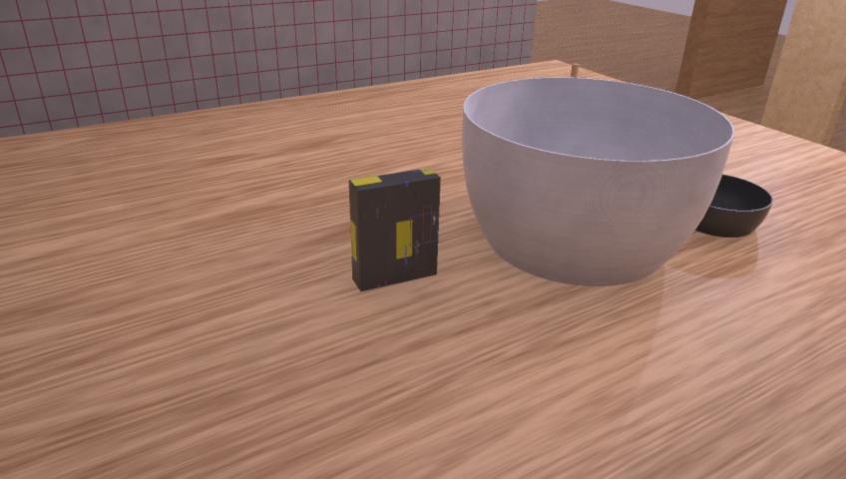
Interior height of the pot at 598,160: 10.7 cm
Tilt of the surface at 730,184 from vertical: 6°
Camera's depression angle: 29°
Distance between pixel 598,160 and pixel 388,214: 14.2 cm
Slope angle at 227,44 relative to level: 90°
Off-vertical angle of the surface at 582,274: 28°
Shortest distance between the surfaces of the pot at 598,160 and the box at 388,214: 3.3 cm
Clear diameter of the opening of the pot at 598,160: 19.4 cm
